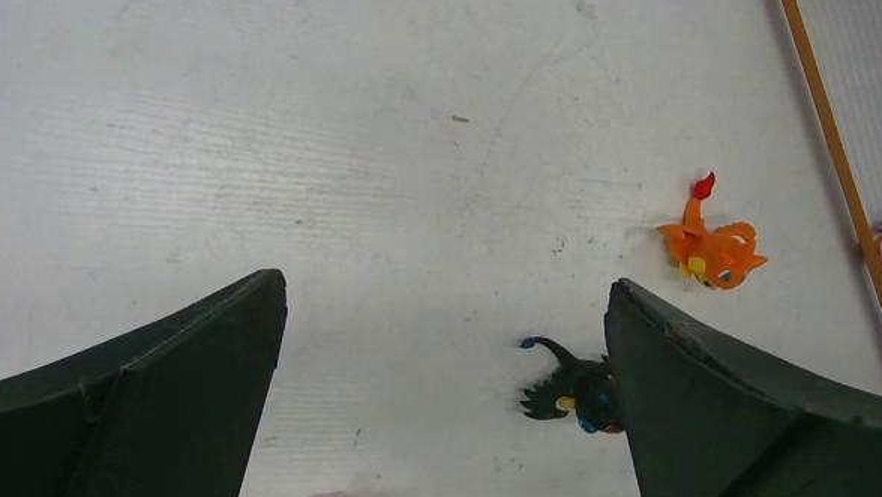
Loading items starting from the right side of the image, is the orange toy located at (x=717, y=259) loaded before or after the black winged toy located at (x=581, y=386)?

before

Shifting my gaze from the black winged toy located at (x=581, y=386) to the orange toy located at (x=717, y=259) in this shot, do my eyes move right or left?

right

